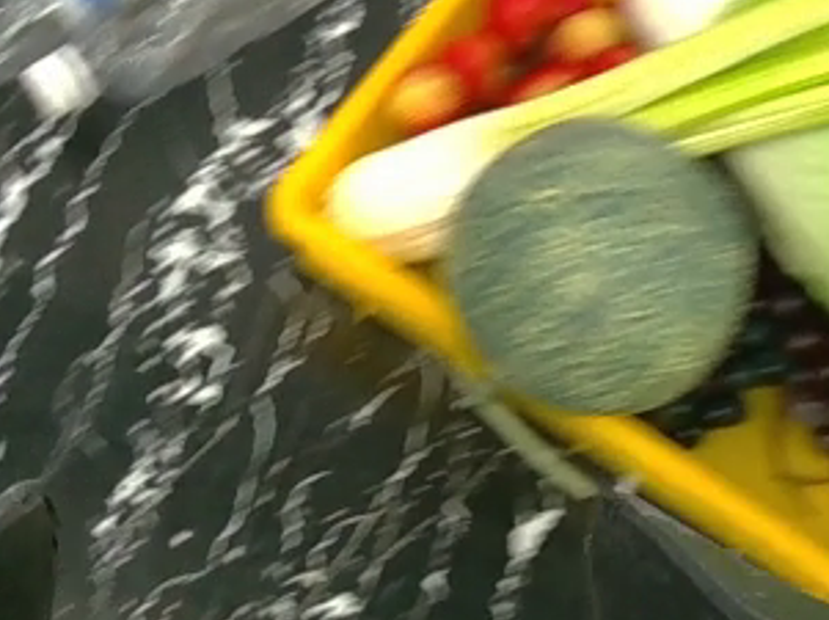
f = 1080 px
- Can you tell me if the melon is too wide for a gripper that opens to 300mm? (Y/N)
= N
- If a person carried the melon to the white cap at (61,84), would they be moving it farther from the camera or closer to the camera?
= farther
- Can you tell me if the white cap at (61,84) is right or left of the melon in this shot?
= left
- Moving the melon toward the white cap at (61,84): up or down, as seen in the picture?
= up
